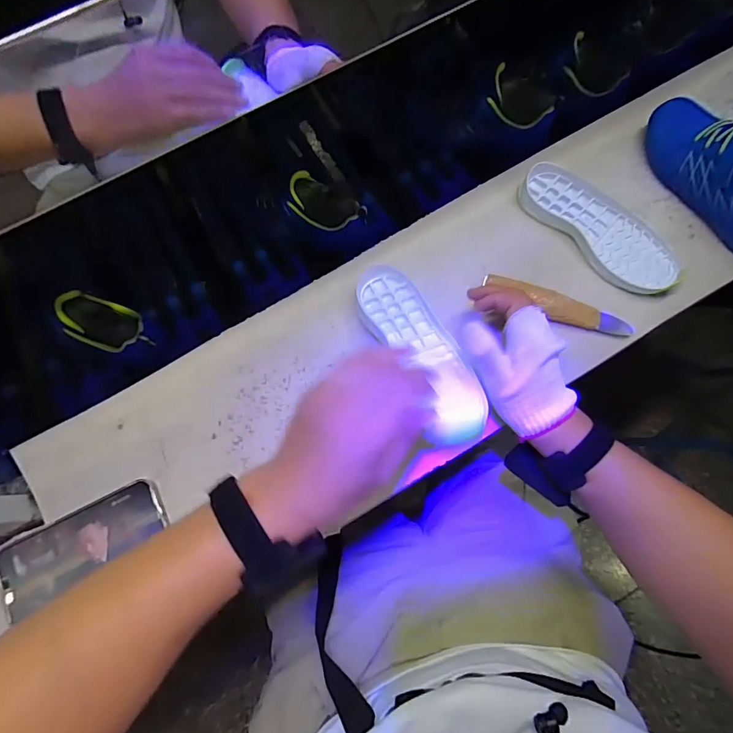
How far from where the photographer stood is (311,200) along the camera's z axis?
49.8cm

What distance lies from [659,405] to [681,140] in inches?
32.97

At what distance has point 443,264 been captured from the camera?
1.591 feet

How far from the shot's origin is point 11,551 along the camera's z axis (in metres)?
0.408

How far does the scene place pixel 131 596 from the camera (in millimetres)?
239

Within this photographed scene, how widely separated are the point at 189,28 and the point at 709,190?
78.2 cm

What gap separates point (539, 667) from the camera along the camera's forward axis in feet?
1.338

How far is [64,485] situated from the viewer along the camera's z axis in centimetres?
42.9

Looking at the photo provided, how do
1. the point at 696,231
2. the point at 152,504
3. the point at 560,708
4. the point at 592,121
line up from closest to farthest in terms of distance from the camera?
the point at 560,708
the point at 152,504
the point at 696,231
the point at 592,121

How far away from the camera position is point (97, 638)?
22.4 cm

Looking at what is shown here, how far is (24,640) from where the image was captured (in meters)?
0.222

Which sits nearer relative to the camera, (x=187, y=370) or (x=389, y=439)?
(x=389, y=439)

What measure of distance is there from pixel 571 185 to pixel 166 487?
584 mm

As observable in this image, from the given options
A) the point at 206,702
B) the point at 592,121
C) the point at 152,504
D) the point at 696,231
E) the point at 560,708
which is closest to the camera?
the point at 560,708

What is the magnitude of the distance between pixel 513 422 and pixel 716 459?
93.7 centimetres

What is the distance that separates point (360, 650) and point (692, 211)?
2.086 feet

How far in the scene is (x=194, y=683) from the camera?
39.93 inches

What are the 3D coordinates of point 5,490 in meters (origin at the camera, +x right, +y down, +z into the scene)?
(-0.418, 0.143, 0.477)

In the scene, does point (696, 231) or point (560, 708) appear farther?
point (696, 231)

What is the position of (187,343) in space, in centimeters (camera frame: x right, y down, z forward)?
(-24.7, -3.2, 55.9)

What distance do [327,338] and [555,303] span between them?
0.256 m

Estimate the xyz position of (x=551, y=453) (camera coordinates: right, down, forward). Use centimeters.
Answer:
(17.3, 8.1, 37.3)

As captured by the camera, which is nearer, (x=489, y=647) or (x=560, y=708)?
(x=560, y=708)
